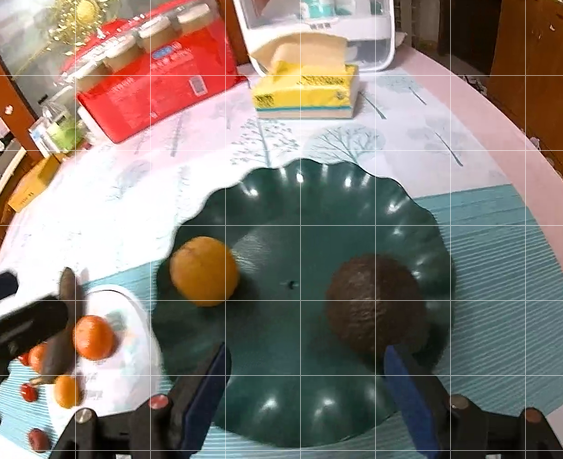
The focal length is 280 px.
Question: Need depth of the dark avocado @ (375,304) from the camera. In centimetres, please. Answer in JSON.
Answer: {"estimate_cm": 14.1}

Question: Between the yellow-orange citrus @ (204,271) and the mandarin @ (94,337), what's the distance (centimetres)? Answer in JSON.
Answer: {"estimate_cm": 13.7}

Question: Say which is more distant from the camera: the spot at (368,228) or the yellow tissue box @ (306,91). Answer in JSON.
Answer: {"estimate": "yellow tissue box @ (306,91)"}

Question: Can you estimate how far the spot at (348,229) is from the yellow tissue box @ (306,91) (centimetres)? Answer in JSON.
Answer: {"estimate_cm": 20.0}

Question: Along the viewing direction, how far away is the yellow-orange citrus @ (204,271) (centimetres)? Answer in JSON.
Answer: {"estimate_cm": 18.9}

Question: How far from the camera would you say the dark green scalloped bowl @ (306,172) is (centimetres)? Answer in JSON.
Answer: {"estimate_cm": 25.9}

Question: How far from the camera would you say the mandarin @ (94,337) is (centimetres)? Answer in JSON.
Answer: {"estimate_cm": 20.1}

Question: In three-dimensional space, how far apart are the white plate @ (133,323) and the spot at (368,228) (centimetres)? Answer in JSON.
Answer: {"estimate_cm": 23.6}

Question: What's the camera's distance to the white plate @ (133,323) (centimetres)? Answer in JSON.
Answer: {"estimate_cm": 23.4}

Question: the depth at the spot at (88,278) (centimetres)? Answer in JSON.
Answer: {"estimate_cm": 28.7}

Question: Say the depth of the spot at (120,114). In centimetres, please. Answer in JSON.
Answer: {"estimate_cm": 42.7}

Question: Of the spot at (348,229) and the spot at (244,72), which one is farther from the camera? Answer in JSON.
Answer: {"estimate": "spot at (244,72)"}

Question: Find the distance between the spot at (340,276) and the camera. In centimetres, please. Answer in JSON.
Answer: {"estimate_cm": 16.3}

